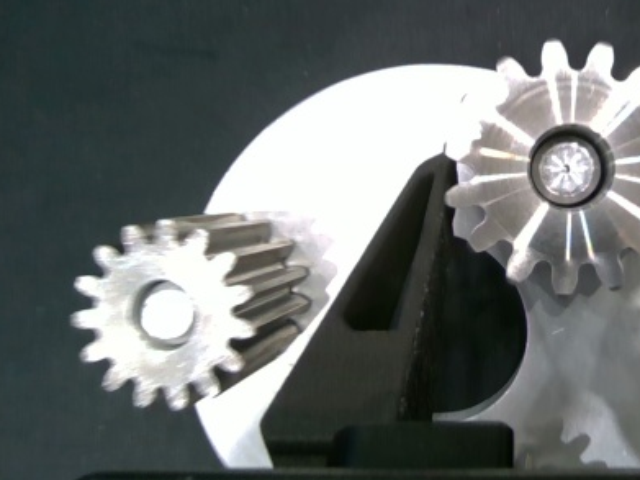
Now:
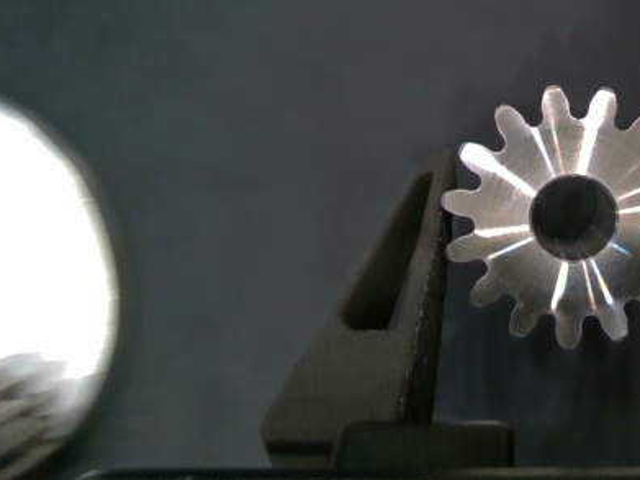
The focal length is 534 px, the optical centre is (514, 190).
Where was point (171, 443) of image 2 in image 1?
out of view
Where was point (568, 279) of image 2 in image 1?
moved
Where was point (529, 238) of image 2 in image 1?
moved
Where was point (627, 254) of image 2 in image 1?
moved
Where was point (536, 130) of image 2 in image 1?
moved
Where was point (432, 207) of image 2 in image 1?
on the gripper
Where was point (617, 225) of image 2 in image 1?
moved
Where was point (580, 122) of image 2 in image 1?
moved
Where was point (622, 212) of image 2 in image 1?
moved
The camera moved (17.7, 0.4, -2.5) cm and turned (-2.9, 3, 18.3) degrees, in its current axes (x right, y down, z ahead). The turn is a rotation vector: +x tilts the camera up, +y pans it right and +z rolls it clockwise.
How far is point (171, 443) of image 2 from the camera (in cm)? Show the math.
Match in image 1: out of view, so can't triangulate
Depth by eye ≈ 17.5 cm
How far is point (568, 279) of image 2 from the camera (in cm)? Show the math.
Match in image 1: it moved, so can't triangulate
Depth by eye ≈ 9.6 cm
